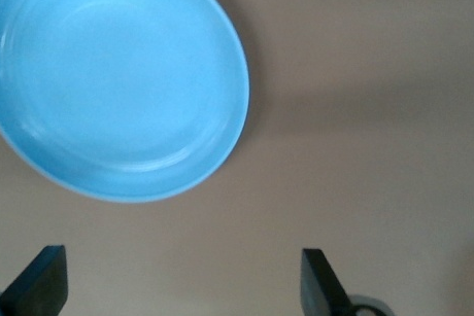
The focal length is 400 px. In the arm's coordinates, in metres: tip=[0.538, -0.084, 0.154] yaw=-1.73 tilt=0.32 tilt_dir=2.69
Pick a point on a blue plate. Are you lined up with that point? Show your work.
Blue plate: at (111, 69)
Spot straight below the gripper: (216, 107)
Offset right in the picture ~ -0.079 m
Offset up in the picture ~ 0.028 m
Picture right, in the arm's axes = (cos(yaw), sin(yaw)) = (cos(-1.73), sin(-1.73)) = (-0.159, -0.987)
Picture up, in the arm's axes = (-sin(yaw), cos(yaw)) = (0.987, -0.159)
Move = offset right * picture right + offset up * picture up = -0.079 * (-0.159, -0.987) + 0.028 * (0.987, -0.159) = (0.040, 0.074) m
Goal = tip + move = (0.538, -0.084) + (0.040, 0.074) = (0.578, -0.010) m
Distance to move = sqrt(0.040**2 + 0.074**2) = 0.084 m
Lined up (within 0.02 m)? 0.084 >= 0.02, so no
